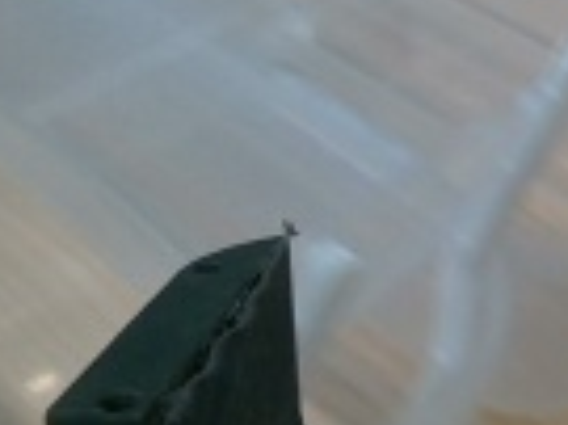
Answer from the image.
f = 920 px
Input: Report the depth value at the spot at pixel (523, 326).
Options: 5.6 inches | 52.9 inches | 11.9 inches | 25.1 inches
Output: 11.9 inches
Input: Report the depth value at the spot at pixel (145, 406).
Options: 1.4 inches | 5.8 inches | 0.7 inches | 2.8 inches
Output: 2.8 inches
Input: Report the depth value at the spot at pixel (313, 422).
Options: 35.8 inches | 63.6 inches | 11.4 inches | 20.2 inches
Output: 11.4 inches
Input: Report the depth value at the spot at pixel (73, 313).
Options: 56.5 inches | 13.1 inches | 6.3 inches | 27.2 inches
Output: 13.1 inches
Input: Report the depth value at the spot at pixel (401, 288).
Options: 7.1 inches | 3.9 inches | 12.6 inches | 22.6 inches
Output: 12.6 inches
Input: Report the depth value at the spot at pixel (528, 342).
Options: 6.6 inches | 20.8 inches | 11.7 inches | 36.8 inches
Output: 11.7 inches
